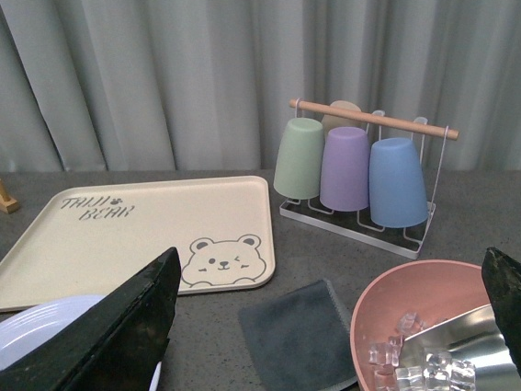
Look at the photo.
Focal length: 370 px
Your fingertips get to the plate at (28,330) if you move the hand 301 millimetres to the left, 277 millimetres down and 181 millimetres forward.
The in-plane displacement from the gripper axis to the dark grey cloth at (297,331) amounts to 6 millimetres to the left and 292 millimetres down.
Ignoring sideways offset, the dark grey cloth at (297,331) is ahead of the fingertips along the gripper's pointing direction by 193 millimetres.
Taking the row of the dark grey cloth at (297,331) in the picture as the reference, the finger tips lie above it.
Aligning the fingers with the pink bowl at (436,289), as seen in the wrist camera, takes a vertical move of 231 millimetres down.
